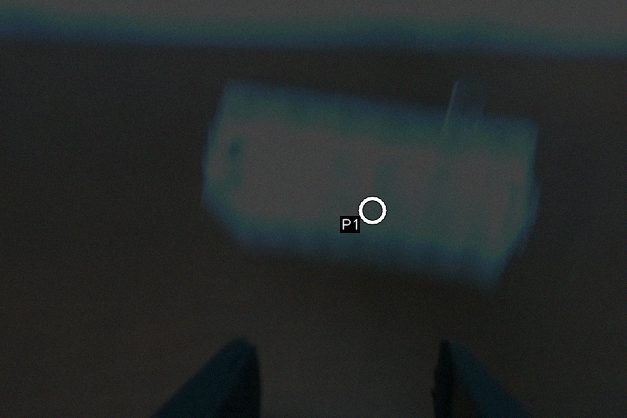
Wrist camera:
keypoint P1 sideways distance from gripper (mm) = right 12
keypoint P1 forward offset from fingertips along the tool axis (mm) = 189
